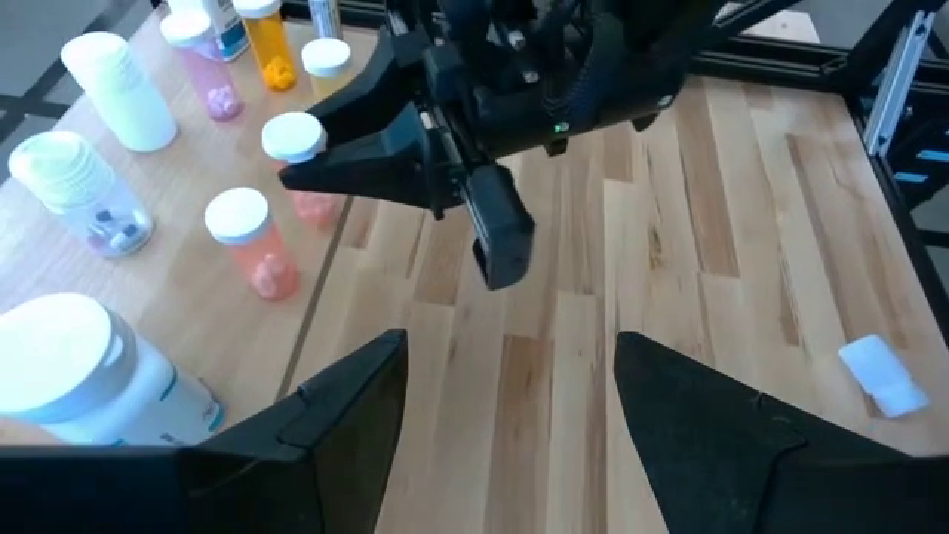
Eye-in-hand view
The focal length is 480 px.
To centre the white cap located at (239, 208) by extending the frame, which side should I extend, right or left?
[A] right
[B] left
B

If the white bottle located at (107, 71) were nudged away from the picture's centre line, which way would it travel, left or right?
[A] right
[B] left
B

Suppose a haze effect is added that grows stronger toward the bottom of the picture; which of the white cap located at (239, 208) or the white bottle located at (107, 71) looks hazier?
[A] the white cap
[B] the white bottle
A

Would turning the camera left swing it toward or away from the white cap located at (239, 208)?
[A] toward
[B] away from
A

